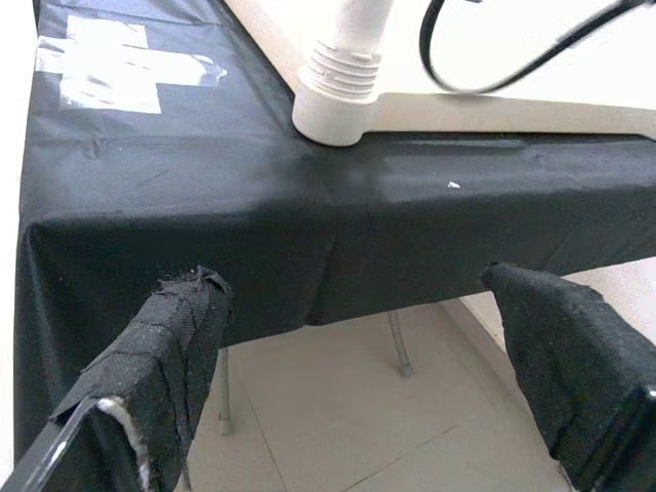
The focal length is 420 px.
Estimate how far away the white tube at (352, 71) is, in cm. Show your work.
Actual size ~ 4.4 cm
Opposite edges: (307, 64), (377, 75)
Apparent size = sqrt((377 - 307)**2 + (75 - 64)**2) = 71 px
Depth = focal length * actual size / apparent size = 420 * 4.4 / 71 = 26.0 cm
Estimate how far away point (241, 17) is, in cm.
39.0
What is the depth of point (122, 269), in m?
0.201
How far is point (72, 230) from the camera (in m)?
0.183
